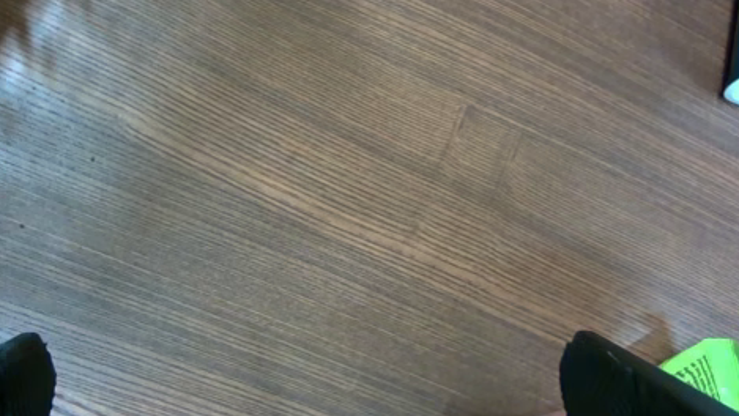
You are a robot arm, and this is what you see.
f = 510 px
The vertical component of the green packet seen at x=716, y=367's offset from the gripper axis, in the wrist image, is 15.2 cm down.
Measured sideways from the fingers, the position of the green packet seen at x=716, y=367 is 23.2 cm to the right.
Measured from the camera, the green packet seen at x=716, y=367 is 29.0 cm away.
